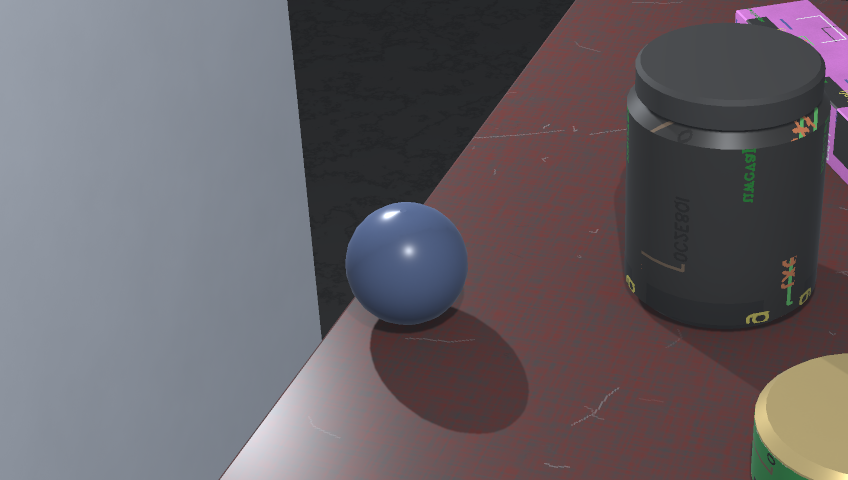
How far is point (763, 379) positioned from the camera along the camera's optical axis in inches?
27.70

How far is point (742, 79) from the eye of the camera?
69.2 centimetres

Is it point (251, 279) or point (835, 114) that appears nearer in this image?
point (835, 114)

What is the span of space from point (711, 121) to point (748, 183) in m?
0.032

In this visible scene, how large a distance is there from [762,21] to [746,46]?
0.218 meters

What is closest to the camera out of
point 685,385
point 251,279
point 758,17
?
point 685,385

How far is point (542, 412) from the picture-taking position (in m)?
0.692

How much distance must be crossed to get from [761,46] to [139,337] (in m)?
0.501

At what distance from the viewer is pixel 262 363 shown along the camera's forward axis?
1.250 meters

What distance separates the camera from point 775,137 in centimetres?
68.4

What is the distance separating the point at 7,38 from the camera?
88.3 centimetres

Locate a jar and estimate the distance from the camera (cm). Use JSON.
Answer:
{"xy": [725, 174], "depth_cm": 68.9}

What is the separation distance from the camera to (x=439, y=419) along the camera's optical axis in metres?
0.692

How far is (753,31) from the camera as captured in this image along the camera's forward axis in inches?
28.80

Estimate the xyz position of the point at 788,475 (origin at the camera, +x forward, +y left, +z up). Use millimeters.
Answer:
(609, -134, -86)

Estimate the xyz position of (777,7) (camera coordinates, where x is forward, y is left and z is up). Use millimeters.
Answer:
(943, -201, 132)

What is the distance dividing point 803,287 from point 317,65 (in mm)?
2142

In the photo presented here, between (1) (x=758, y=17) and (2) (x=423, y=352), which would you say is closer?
(2) (x=423, y=352)
